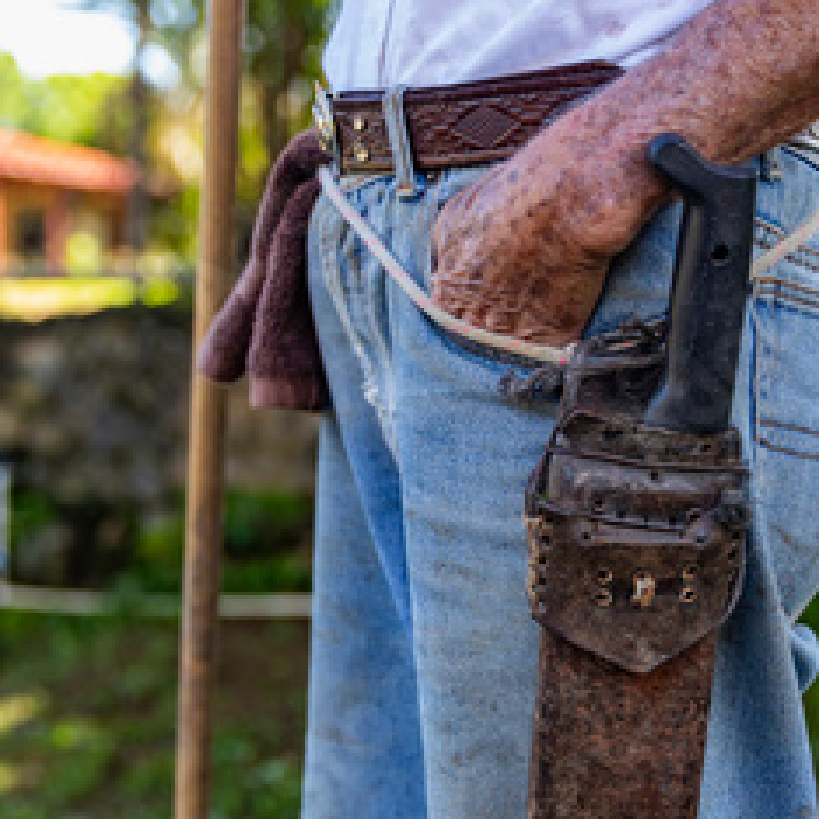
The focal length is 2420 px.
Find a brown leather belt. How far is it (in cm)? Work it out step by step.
Position in the image: (446, 120)
Edges: (323, 145), (621, 71)
Size in the image = √((621 − 323)² + (145 − 71)²) = 307 px
Real size ≈ 14.4 cm
Distance = focal length × real size / size in the image = 2420 × 14.4 / 307 = 113.5 cm
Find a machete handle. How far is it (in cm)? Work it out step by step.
Position in the image: (705, 288)
Edges: (698, 432), (708, 162)
Size in the image = √((708 − 698)² + (432 − 162)²) = 270 px
Real size ≈ 11.7 cm
Distance = focal length × real size / size in the image = 2420 × 11.7 / 270 = 104.9 cm
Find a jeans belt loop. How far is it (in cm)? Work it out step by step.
Position in the image: (400, 145)
Edges: (390, 89), (407, 201)
Size in the image = √((407 − 390)² + (201 − 89)²) = 113 px
Real size ≈ 5.4 cm
Distance = focal length × real size / size in the image = 2420 × 5.4 / 113 = 115.6 cm
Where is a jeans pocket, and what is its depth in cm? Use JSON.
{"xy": [806, 414], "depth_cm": 114.6}
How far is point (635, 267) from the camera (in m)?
1.096
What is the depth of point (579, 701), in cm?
109.7
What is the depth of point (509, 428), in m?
1.121
